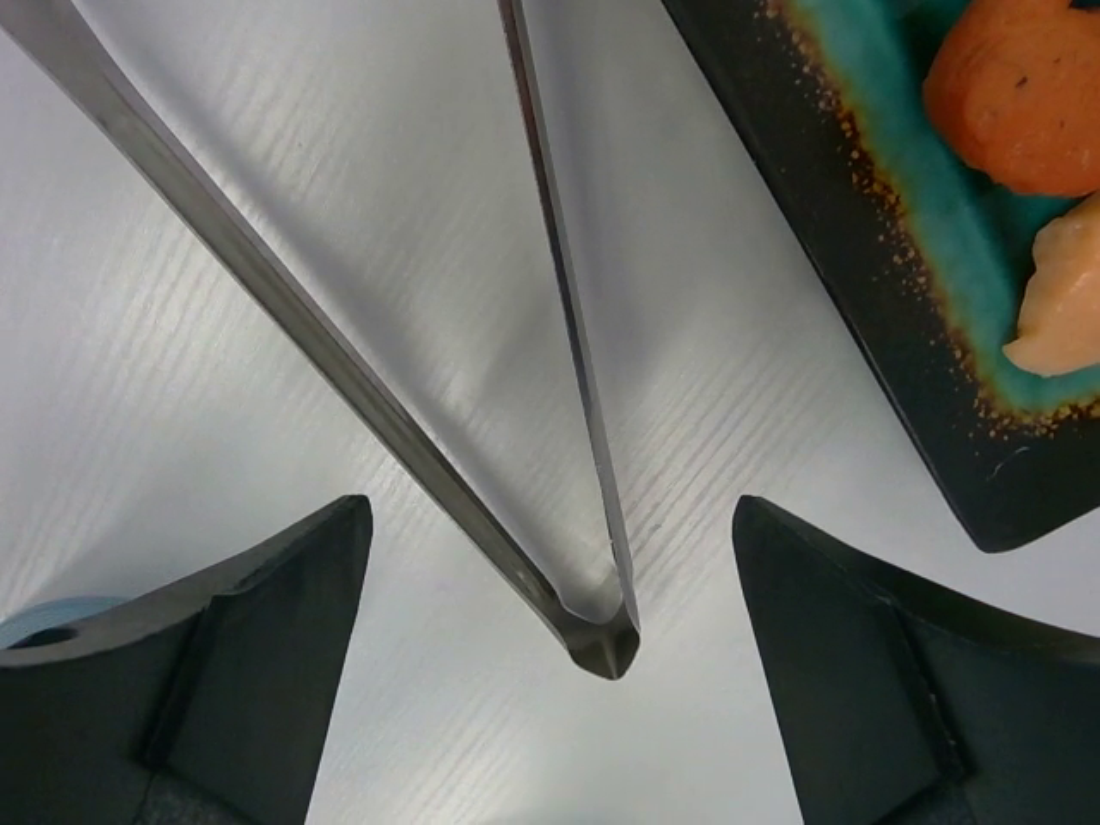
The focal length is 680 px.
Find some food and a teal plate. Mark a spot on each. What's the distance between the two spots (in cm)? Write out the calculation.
Food: pixel (1059, 317), depth ≈ 16.3 cm
Teal plate: pixel (918, 244), depth ≈ 15.9 cm
Offset across the image ≈ 4.0 cm
Depth offset = 16.3 − 15.9 = 0.4 cm
Distance = √(offset across the image² + depth offset²) = √(4.0² + 0.4²) = 4.0 cm
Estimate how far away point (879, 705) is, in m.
0.083
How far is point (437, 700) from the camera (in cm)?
22.8
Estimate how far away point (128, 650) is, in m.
0.068
